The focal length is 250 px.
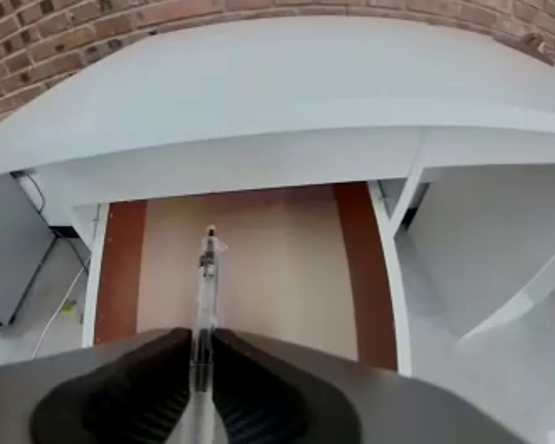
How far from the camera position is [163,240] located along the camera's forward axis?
33.6 cm

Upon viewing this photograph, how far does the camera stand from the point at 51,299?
2.420ft

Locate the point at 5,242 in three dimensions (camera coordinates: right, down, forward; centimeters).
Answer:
(-102.2, 10.3, 61.6)

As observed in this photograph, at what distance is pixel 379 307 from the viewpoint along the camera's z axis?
10.02 inches

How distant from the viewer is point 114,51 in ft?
1.698

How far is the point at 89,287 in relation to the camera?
0.204 metres

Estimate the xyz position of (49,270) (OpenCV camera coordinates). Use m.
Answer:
(-0.979, 0.242, 0.816)

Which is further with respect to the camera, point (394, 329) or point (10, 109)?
point (10, 109)

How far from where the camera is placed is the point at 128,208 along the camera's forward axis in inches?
11.15

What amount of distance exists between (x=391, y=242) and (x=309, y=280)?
0.406ft

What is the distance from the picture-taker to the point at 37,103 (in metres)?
0.153

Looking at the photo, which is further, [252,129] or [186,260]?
[186,260]

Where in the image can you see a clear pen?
(202, 364)

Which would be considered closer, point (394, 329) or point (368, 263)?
point (394, 329)

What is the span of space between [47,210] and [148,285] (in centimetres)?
100.0

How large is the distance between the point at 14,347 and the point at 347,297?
3.729 ft

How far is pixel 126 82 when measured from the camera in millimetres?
168

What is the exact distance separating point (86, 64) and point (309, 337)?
869 millimetres
